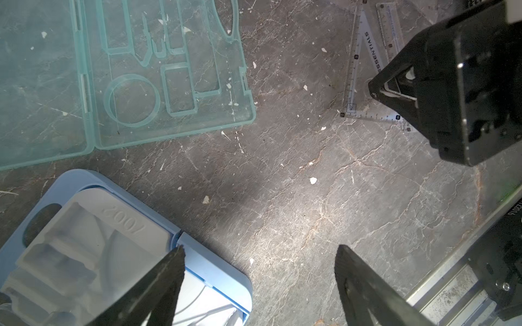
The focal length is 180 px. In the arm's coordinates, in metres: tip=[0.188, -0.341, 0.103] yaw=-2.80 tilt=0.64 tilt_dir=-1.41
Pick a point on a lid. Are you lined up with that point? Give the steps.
Lid: at (118, 74)
Going straight down, the gripper lands at: (248, 225)
Error right in the image ≈ -0.133 m
Error up in the image ≈ 0.143 m
Image right, in the arm's axes = (cos(yaw), sin(yaw)) = (cos(-2.80), sin(-2.80)) = (-0.942, -0.335)
Image up, in the arm's axes = (-sin(yaw), cos(yaw)) = (0.335, -0.942)
Move = error right × image right + error up × image up = -0.133 × (-0.942, -0.335) + 0.143 × (0.335, -0.942) = (0.173, -0.090) m
Target = tip + move = (0.188, -0.341) + (0.173, -0.090) = (0.361, -0.431) m
Distance to move = √(0.173² + (-0.090)²) = 0.195 m
Lined up (within 0.02 m)? 0.195 ≥ 0.02, so no
